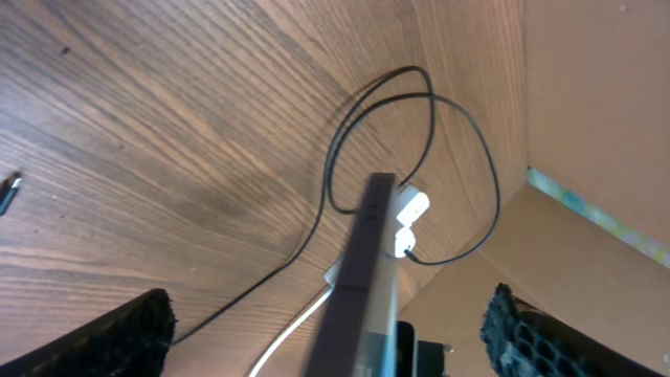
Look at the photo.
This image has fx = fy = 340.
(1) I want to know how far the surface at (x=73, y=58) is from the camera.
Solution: 21.5 centimetres
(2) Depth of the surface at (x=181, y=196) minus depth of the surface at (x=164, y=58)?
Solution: 7.4 centimetres
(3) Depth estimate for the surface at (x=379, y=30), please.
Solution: 33.9 centimetres
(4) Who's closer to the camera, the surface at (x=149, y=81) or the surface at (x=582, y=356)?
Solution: The surface at (x=582, y=356)
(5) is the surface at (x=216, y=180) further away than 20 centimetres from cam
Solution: Yes
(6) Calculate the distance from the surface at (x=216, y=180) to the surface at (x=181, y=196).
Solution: 3.4 centimetres
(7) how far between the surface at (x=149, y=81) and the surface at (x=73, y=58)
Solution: 4.5 centimetres
